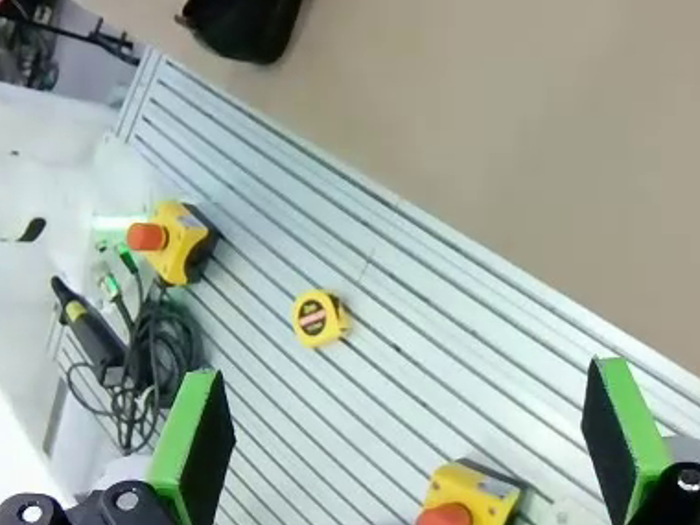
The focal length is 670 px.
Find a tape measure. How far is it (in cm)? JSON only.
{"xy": [319, 317], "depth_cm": 69.7}
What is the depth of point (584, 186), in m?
0.436
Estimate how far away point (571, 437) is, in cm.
55.2
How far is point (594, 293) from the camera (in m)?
0.425
